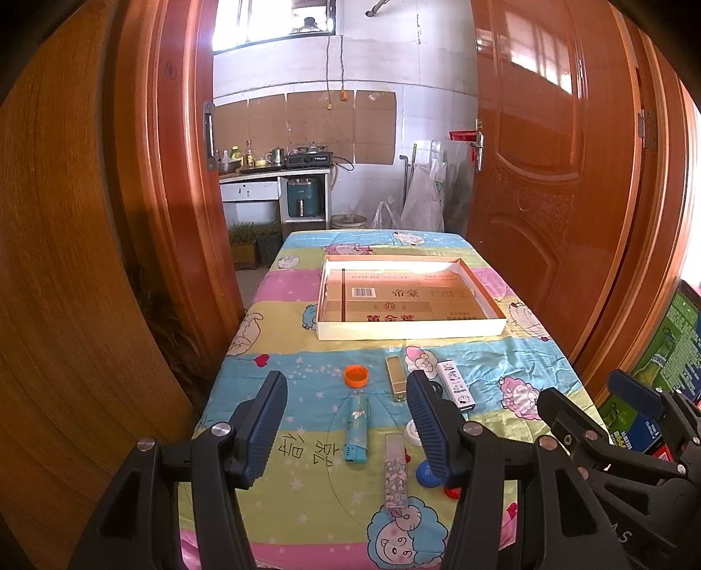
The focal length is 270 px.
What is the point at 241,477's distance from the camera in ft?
0.20

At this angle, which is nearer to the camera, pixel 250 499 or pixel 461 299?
pixel 250 499

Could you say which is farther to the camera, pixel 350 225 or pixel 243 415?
pixel 350 225

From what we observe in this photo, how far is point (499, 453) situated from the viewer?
0.06m

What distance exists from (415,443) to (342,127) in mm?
2261

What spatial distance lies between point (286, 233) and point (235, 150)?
0.93 meters

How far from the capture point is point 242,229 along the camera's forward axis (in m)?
2.01

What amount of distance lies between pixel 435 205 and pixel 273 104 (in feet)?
5.17

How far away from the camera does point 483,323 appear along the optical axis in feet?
1.23

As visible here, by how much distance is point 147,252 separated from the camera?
0.785 ft

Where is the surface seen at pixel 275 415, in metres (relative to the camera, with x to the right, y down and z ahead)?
(-0.029, 0.043, 0.097)

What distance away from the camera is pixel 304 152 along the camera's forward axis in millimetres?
1581

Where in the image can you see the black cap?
(436, 387)

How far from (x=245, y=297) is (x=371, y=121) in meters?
1.70

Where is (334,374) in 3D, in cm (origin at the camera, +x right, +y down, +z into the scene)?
(-1.7, 8.6, 33.6)

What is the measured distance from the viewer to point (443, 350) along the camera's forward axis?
37.1 cm

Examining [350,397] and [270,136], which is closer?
[350,397]

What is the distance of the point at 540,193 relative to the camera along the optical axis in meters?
0.63
